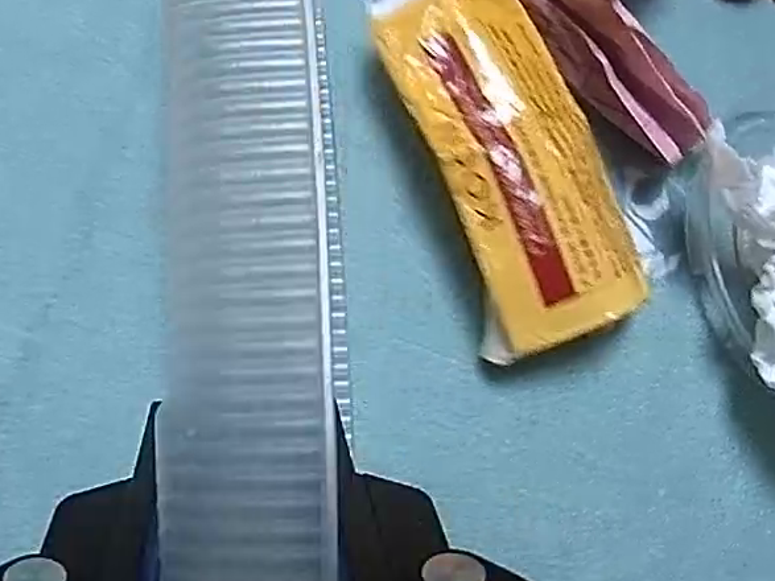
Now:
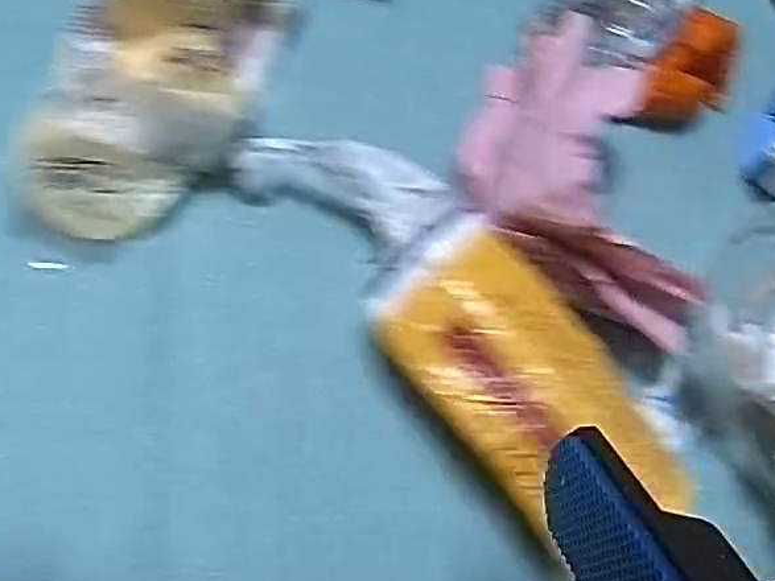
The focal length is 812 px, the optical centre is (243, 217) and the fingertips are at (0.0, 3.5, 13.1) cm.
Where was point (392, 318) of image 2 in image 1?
[384, 19]
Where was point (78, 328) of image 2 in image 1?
out of view
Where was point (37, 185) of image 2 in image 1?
out of view
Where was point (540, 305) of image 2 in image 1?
[532, 52]
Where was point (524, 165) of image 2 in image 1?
out of view
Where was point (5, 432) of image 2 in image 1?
out of view
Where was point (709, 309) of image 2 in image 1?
[708, 133]
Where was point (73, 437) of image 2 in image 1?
[57, 57]
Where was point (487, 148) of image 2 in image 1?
out of view
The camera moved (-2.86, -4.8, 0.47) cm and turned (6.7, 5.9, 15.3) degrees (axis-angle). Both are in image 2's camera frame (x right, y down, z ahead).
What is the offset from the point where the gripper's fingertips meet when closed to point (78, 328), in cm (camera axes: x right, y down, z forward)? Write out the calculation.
In image 1: out of view, so can't triangulate
Depth ≈ 18.3 cm
Right of the camera = (x − centre x) × depth ÷ focal length = (78 − 243) × 18.3 ÷ 812 = -3.7 cm
Down from the camera = (y − centre y) × depth ÷ focal length = (328 − 217) × 18.3 ÷ 812 = 2.5 cm
Offset = (right, down, depth) − fingertips = (-3.7, 2.5, 18.3) − (0.0, 3.5, 13.1) = (-3.7, -1.0, 5.2) cm
Between the fingers? no
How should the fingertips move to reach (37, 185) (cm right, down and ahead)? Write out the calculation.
In image 1: out of view, so can't triangulate
Depth ≈ 18.9 cm
Right of the camera = (x − centre x) × depth ÷ focal length = (37 − 243) × 18.9 ÷ 812 = -4.8 cm
Down from the camera = (y − centre y) × depth ÷ focal length = (185 − 217) × 18.9 ÷ 812 = -0.7 cm
Offset = (right, down, depth) − fingertips = (-4.8, -0.7, 18.9) − (0.0, 3.5, 13.1) = (-4.8, -4.2, 5.8) cm
Between the fingers? no
